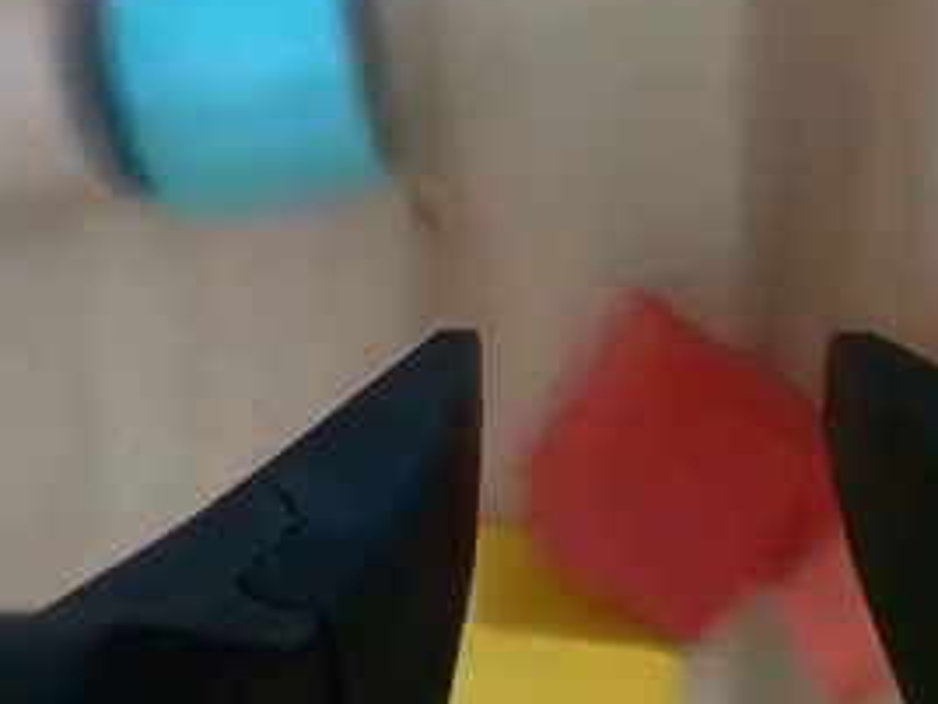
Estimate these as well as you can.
Question: Using column numbers that increase to the right, is the column of the yellow block at <568, 674> the bigger number compared with the blue block at <232, 68>?
Answer: Yes.

Question: In standard image coordinates, where y grows downward, which of the red block at <677, 481> or the blue block at <232, 68> has the larger y value?
Answer: The red block.

Question: If motion from the yellow block at <568, 674>'s position to the blue block at <232, 68>'s position continued one more equal step, would it end up to the right or left of the blue block at <232, 68>?
Answer: Left.

